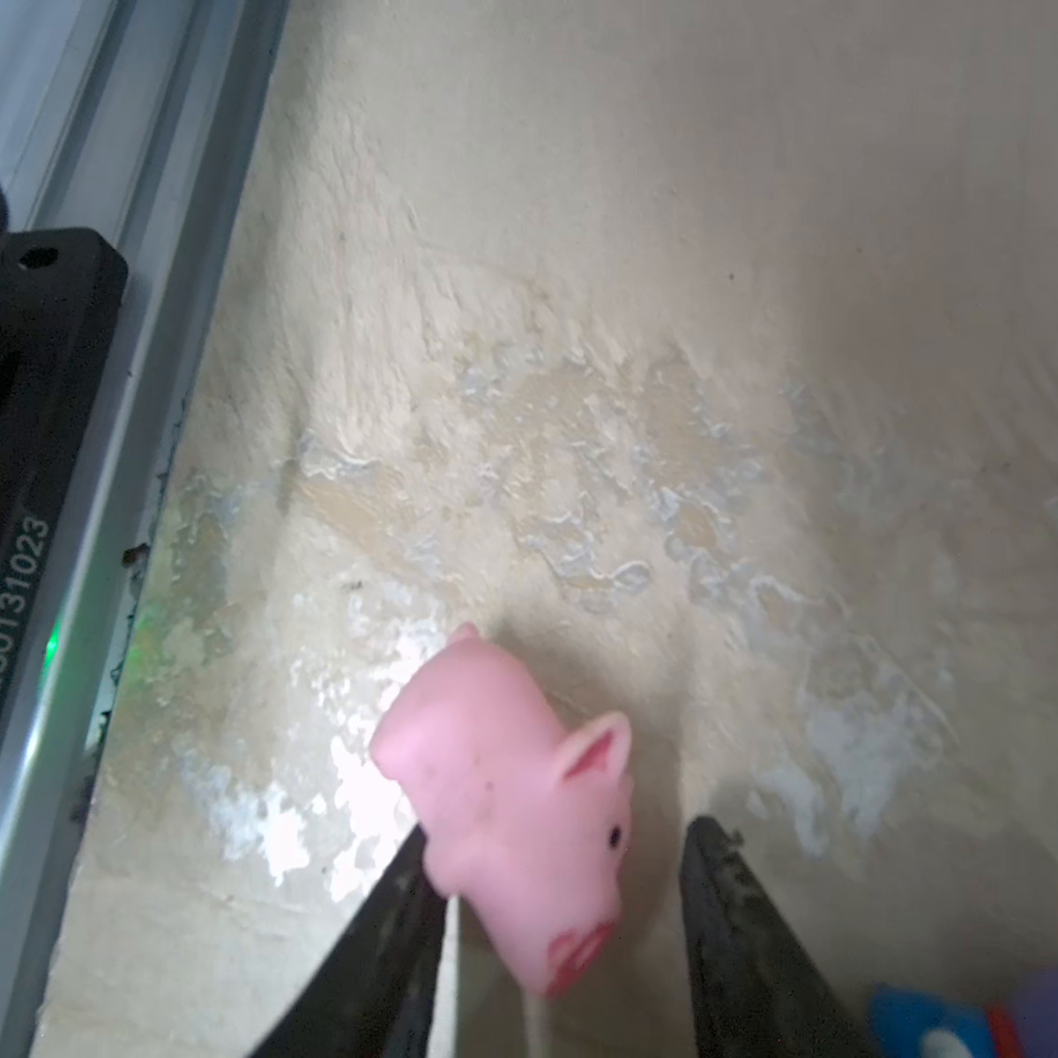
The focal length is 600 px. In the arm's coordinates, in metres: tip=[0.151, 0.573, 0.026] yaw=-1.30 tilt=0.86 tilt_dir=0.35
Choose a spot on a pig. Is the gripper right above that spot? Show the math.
Pig: pixel (519, 787)
Spot straight below the gripper: (560, 860)
Offset right in the image ≈ -0.004 m
Offset up in the image ≈ 0.011 m
Image right, in the arm's axes = (cos(yaw), sin(yaw)) = (cos(-1.30), sin(-1.30)) = (0.267, -0.964)
Image up, in the arm's axes = (-sin(yaw), cos(yaw)) = (0.964, 0.267)
Move = offset right * image right + offset up * image up = -0.004 * (0.267, -0.964) + 0.011 * (0.964, 0.267) = (0.010, 0.007) m
New position = tip + move = (0.151, 0.573) + (0.010, 0.007) = (0.161, 0.580) m
Distance to move = sqrt(0.010^2 + 0.007^2) = 0.012 m
Lined up (within 0.02 m)? 0.012 < 0.02, so yes
